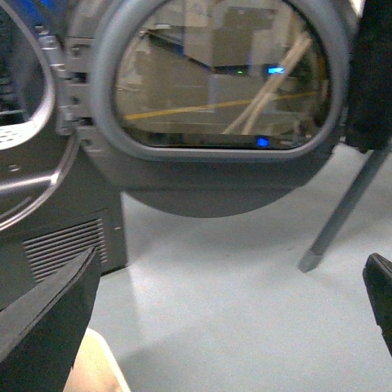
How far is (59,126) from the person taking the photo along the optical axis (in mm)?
598

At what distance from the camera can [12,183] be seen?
0.61 metres

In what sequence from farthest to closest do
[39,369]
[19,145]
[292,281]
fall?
1. [292,281]
2. [19,145]
3. [39,369]

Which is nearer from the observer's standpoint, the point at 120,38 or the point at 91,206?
the point at 120,38

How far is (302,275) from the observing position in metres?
0.85

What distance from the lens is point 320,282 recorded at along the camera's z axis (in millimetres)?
829

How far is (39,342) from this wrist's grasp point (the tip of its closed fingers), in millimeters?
55

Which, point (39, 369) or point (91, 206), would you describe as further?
point (91, 206)

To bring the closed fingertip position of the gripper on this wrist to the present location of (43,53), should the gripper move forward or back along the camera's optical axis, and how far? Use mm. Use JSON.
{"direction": "forward", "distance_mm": 431}

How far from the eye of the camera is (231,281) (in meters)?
0.82

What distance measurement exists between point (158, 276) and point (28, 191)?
37.2 cm

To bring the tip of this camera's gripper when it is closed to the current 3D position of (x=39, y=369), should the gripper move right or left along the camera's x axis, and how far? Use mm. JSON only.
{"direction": "left", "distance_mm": 44}

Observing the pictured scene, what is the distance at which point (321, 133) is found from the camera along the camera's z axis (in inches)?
27.18

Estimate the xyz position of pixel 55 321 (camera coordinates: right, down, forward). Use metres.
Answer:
(-0.032, 0.029, 0.074)

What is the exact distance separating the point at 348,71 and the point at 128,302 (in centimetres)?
67.4

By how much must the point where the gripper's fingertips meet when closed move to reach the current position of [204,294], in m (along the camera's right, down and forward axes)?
(0.009, 0.216, 0.684)

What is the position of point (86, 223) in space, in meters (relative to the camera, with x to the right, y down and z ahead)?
(-0.242, 0.060, 0.719)

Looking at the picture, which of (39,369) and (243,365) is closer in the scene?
(39,369)

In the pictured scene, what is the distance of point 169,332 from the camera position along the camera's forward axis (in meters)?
0.69

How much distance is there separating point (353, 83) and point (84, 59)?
0.49m

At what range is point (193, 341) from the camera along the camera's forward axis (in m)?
0.68

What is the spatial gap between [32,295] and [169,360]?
2.096 ft

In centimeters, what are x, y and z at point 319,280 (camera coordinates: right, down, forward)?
(32.2, 22.0, 83.8)

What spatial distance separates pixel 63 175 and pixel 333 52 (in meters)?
0.56

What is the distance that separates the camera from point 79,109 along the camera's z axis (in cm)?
57.4

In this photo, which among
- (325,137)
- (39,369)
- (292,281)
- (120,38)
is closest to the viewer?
(39,369)

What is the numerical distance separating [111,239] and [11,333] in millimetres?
744
